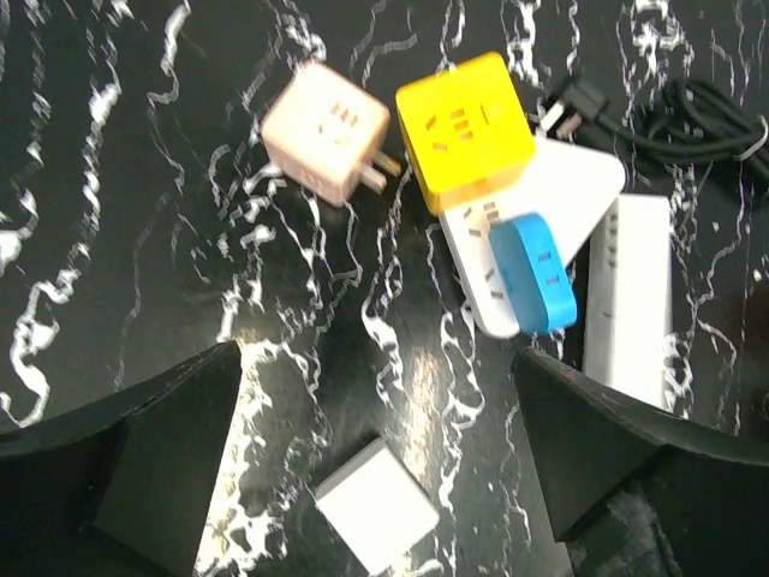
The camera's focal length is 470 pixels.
In top-left-origin pixel coordinates, is the y of the yellow cube adapter @ (469, 138) minus the y of the small white cube adapter @ (373, 501) positive or negative?
(A) positive (B) negative
B
If the photo were rotated 90 degrees clockwise, which would be further right: the small white cube adapter @ (373, 501) or the yellow cube adapter @ (469, 138)?
(A) the small white cube adapter (B) the yellow cube adapter
B
